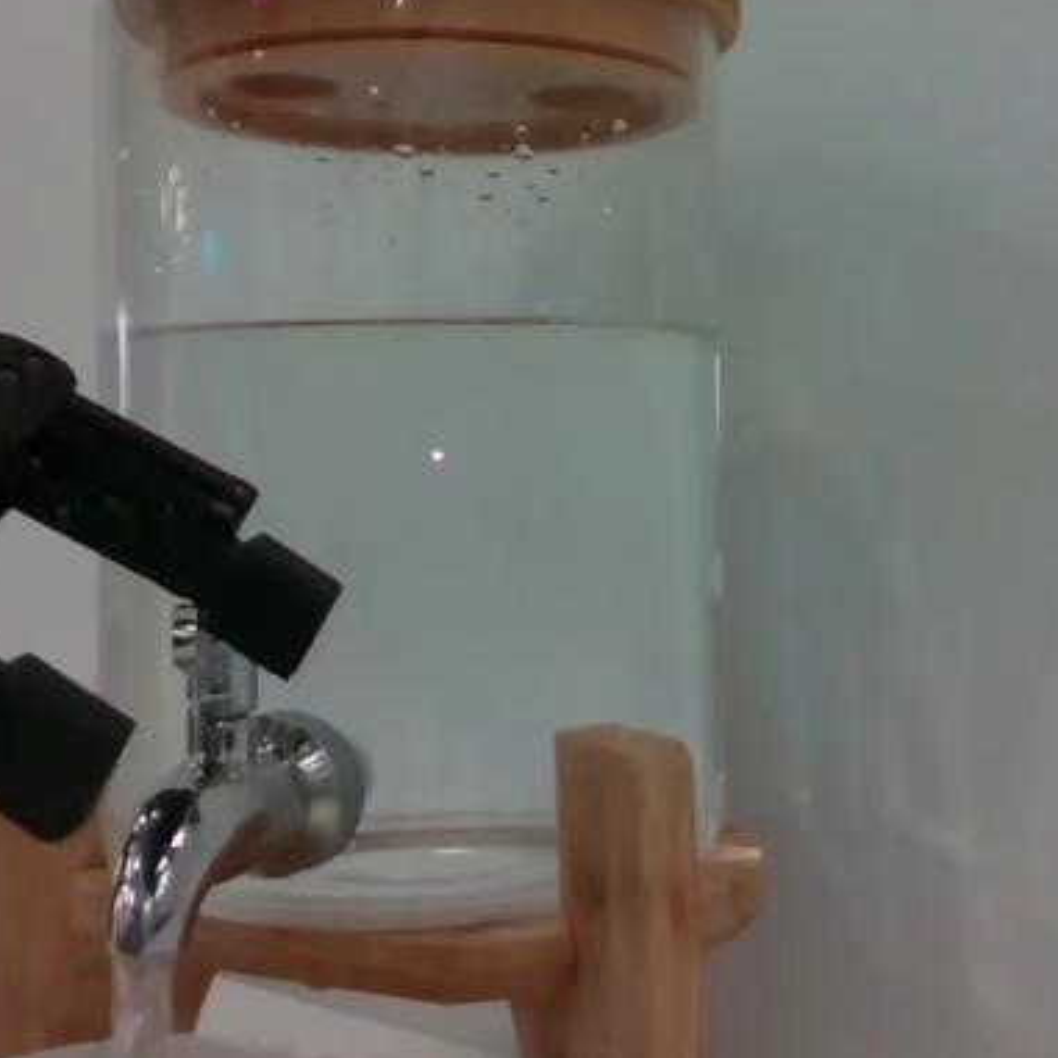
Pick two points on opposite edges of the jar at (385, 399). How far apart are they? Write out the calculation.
True size ≈ 13.8 cm
Opposite edges: (115, 399), (715, 399)
Size in the image = 715 - 115 = 600 px
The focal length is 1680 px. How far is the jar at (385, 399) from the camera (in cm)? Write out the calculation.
Distance from the camera = focal length * true size / size in the image = 1680 * 13.8 / 600 = 38.6 cm
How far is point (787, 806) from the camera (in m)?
0.513
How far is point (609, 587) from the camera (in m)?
0.371
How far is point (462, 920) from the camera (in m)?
0.356
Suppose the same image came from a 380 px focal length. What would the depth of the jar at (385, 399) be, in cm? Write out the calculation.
Distance from the camera = focal length * true size / size in the image = 380 * 13.8 / 600 = 8.7 cm
